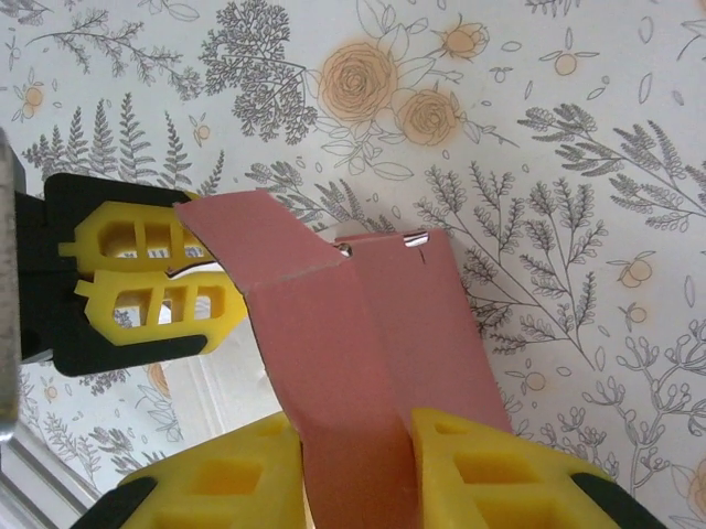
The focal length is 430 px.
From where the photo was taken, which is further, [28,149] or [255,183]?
[28,149]

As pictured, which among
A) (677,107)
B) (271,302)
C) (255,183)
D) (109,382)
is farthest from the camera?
(109,382)

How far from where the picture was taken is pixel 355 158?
22.2cm

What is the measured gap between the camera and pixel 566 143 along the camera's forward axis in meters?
0.20

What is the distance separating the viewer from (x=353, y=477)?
0.265 ft

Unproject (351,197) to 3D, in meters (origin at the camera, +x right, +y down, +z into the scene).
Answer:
(-0.003, -0.034, 0.224)

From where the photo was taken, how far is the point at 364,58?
0.710 feet

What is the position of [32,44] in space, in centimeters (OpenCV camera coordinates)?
(-20.3, -13.8, 26.8)

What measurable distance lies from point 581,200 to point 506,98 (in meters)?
0.06

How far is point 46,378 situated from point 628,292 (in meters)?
0.35

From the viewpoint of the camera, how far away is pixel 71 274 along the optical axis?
10.7 cm

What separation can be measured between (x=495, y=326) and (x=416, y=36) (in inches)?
5.79

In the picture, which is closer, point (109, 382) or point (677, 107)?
point (677, 107)

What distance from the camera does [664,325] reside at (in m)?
0.19

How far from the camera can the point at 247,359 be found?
24.6 cm

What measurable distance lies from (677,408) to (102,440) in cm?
32.7

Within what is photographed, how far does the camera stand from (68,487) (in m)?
0.29

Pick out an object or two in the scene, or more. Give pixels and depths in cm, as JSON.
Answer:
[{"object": "bent pink strip", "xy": [348, 364], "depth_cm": 8.4}]
